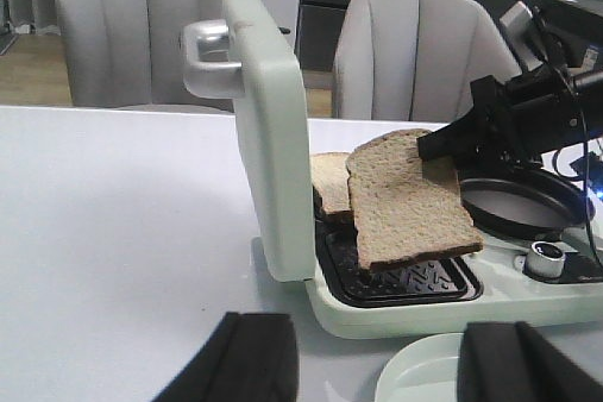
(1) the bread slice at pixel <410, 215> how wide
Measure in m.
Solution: 0.092
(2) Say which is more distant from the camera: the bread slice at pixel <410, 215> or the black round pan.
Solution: black round pan
